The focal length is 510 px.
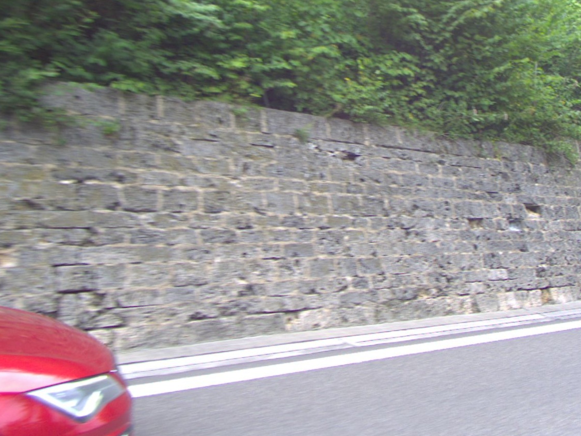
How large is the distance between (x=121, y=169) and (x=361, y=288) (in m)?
3.46

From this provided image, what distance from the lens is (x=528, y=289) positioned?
28.6 ft

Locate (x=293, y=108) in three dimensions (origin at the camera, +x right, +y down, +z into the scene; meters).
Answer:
(0.04, -1.56, 7.55)

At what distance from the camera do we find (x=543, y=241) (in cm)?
924

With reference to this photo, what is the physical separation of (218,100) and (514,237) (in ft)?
18.7

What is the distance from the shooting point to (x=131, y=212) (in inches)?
225

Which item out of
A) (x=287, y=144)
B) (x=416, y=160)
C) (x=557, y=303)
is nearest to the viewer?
(x=287, y=144)

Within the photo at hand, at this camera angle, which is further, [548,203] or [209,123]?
[548,203]

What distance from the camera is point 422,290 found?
759 cm

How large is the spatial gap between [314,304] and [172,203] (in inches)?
85.3

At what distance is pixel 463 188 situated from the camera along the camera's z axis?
8489mm

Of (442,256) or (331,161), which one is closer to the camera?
(331,161)

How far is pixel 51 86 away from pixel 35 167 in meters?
0.88

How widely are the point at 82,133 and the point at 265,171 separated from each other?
7.25 feet

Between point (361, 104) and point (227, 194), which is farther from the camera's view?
point (361, 104)

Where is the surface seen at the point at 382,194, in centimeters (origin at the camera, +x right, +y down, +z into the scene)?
(139, -34, 759)

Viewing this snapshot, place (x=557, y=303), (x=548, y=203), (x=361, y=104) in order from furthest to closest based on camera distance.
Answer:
(x=548, y=203) > (x=557, y=303) > (x=361, y=104)

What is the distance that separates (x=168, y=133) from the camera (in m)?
6.12

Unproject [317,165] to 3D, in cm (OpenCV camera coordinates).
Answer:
(38, -70, 703)

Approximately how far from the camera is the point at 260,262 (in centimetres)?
633

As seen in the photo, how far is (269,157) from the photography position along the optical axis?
6.73m

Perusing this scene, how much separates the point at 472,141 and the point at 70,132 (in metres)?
6.57

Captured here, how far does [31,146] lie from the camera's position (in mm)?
5353
